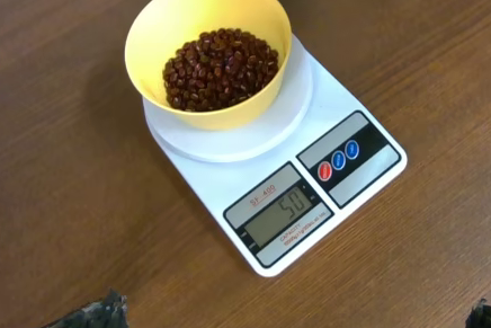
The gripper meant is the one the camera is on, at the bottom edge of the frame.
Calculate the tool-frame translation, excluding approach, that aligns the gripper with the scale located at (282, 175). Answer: left 0.015 meters / down 0.044 meters
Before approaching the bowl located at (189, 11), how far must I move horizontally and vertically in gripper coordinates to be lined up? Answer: left 0.089 meters / up 0.074 meters
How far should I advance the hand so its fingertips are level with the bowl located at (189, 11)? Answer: 0.253 meters
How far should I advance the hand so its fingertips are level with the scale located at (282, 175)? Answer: 0.196 meters
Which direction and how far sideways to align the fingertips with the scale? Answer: left 0.015 meters
